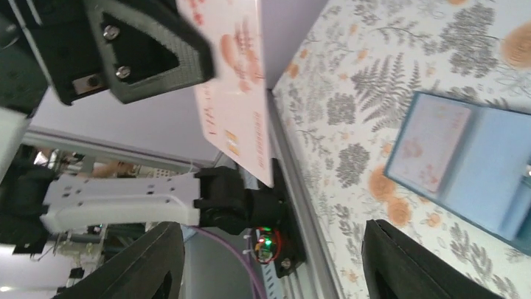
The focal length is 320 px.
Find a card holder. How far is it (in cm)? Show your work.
Pixel: (509, 182)
Endpoints: (468, 221), (512, 111)
Size in pixels = sqrt((512 - 468)**2 + (221 - 111)**2) = 118 px
Actual size ~ 9.8 cm
Distance = focal length * actual size / size in pixels = 320 * 9.8 / 118 = 26.6 cm
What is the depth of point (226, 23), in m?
0.111
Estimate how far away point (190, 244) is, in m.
0.858
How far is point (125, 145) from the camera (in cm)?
77.1
